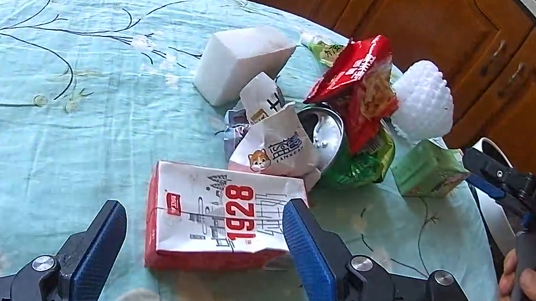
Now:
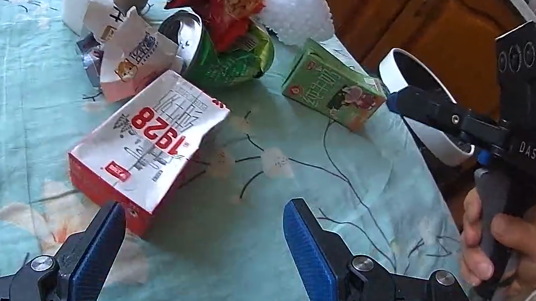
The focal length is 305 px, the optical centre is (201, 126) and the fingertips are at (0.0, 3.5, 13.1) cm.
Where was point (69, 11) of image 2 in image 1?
[207, 77]
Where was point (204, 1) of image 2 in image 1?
[339, 95]
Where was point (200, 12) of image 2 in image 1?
[339, 111]
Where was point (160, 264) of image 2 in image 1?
out of view
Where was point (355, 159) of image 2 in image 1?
[440, 258]
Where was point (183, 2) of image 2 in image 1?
[324, 98]
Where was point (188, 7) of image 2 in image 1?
[327, 103]
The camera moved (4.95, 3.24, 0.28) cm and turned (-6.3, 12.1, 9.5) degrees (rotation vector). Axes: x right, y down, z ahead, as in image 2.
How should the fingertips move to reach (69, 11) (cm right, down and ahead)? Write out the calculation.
In image 1: (207, 77)
Lens distortion: too large to triangulate
Depth ≈ 20.3 cm
Right of the camera ≈ -10.0 cm
Down from the camera ≈ -8.7 cm
Offset = (right, down, depth) - fingertips = (-10.0, -8.7, 20.3) - (0.0, 3.5, 13.1) = (-10.0, -12.2, 7.2) cm
Between the fingers? no
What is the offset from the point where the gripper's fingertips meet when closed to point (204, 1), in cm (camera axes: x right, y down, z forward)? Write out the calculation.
In image 1: (339, 95)
Lens distortion: too large to triangulate
Depth ≈ 18.9 cm
Right of the camera ≈ 0.2 cm
Down from the camera ≈ -8.3 cm
Offset = (right, down, depth) - fingertips = (0.2, -8.3, 18.9) - (0.0, 3.5, 13.1) = (0.2, -11.8, 5.8) cm
Between the fingers? no
